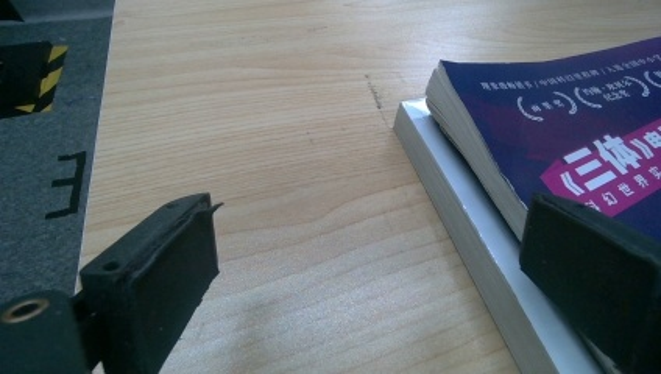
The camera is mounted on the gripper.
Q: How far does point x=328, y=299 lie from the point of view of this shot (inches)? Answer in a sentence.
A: I'd say 5.2 inches.
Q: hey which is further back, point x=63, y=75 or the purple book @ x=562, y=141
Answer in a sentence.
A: The more distant is point x=63, y=75.
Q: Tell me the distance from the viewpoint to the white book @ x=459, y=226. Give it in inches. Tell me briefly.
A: Looks like 5.5 inches.
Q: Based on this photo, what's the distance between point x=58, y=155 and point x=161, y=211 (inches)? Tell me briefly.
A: approx 42.6 inches
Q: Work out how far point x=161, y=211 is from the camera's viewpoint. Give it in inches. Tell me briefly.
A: About 3.1 inches.
